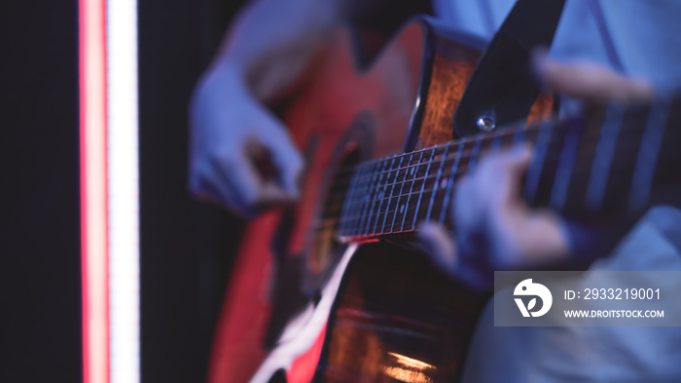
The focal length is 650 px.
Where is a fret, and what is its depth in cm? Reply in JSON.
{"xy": [648, 155], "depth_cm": 27.9}
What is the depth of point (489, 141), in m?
0.34
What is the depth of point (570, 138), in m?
0.30
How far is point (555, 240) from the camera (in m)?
0.30
